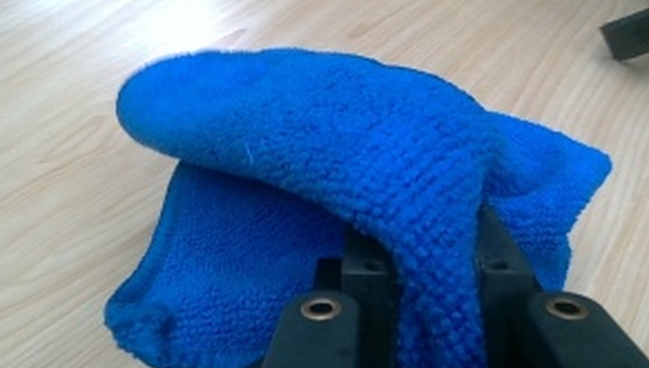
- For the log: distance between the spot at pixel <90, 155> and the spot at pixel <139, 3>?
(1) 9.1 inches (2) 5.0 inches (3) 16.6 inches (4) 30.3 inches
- (2)
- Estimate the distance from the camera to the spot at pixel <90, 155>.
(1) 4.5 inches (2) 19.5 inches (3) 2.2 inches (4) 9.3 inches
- (4)
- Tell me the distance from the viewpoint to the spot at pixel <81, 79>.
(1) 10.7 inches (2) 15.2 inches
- (1)
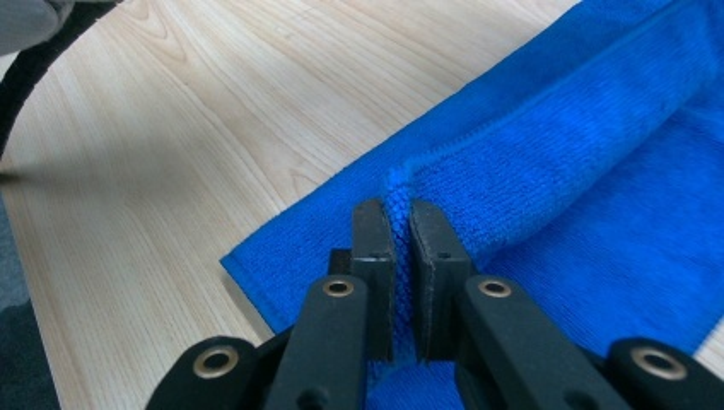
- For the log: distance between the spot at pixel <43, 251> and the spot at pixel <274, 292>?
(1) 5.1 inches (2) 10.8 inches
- (1)
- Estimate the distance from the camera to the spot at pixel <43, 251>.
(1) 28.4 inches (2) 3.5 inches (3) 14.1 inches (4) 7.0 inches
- (4)
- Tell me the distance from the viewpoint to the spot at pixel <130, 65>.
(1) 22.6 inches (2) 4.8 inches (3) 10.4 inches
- (3)
